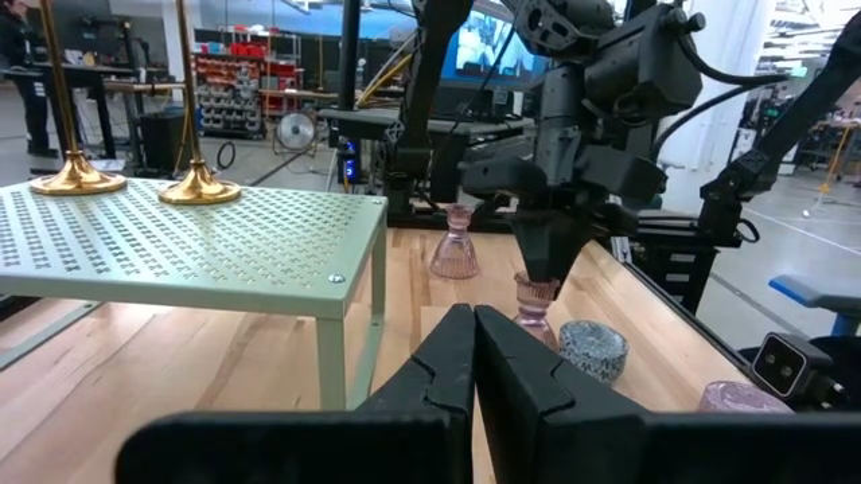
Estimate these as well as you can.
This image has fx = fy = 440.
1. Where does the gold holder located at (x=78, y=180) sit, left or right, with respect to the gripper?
left
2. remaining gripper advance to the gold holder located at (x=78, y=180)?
267 millimetres
